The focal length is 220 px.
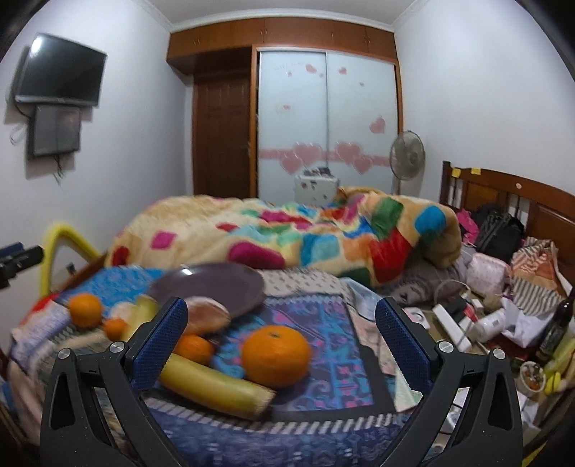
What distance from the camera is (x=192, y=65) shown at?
6.237 feet

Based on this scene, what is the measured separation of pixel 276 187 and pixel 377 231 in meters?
1.572

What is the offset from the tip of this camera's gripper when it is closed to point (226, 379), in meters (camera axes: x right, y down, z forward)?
(-0.046, 0.081, 0.025)

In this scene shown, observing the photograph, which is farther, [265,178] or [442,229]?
[265,178]

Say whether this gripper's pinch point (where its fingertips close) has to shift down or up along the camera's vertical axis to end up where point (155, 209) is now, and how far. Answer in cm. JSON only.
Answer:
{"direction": "up", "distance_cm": 15.7}

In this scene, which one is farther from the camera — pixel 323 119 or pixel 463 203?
pixel 323 119

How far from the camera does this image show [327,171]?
1.856m

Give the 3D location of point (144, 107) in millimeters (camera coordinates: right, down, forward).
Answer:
(-1299, -1241, 1547)

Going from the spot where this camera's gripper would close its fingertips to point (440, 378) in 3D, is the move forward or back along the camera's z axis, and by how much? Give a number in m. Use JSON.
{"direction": "back", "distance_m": 0.083}

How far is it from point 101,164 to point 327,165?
1991mm

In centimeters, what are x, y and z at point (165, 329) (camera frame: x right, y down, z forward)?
(-5.1, 4.1, 8.4)

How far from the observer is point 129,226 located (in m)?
0.744

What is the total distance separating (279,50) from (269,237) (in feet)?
7.047

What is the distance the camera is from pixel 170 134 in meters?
2.170

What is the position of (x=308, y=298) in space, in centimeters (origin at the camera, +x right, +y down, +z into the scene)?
(4.1, 9.1, 32.8)

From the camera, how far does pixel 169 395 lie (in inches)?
5.99

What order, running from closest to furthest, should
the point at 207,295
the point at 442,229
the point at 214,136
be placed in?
the point at 207,295, the point at 442,229, the point at 214,136

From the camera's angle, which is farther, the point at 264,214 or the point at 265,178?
the point at 265,178

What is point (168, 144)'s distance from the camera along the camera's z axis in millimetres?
2143

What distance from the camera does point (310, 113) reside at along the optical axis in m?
1.906

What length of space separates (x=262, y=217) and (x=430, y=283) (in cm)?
76.1

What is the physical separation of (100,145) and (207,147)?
1621 mm

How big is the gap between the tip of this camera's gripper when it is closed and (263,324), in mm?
162

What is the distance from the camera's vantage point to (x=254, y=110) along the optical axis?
1887 mm

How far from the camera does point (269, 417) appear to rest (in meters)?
0.145

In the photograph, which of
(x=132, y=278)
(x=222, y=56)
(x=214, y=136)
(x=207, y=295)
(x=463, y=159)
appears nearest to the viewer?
(x=207, y=295)

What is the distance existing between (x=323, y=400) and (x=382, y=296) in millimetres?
496
